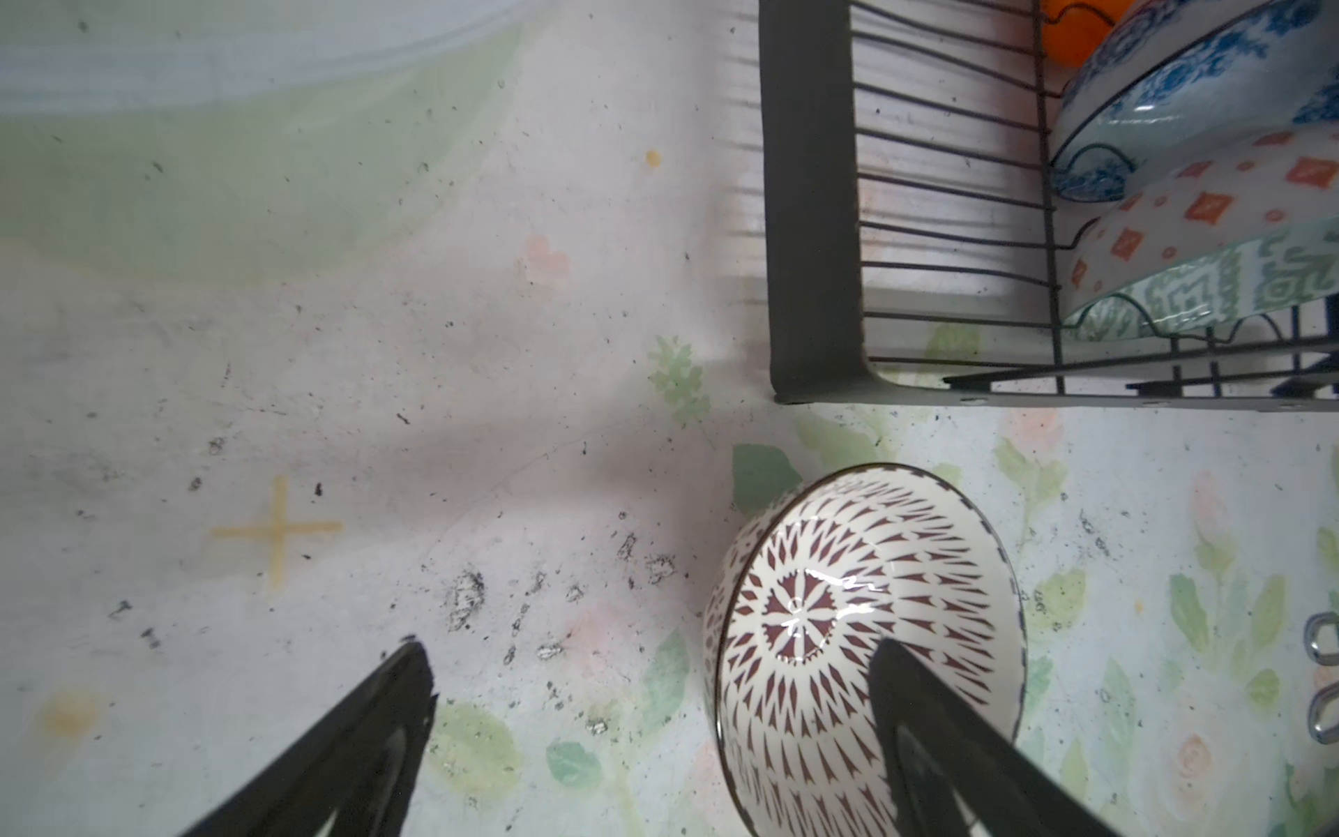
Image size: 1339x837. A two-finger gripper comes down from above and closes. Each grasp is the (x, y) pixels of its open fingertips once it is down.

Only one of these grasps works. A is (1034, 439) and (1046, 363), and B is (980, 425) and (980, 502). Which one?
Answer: A

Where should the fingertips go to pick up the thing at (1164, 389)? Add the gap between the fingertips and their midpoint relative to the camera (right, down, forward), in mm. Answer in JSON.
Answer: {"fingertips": [[945, 322], [967, 462]], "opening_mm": 57, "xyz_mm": [131, -5, 202]}

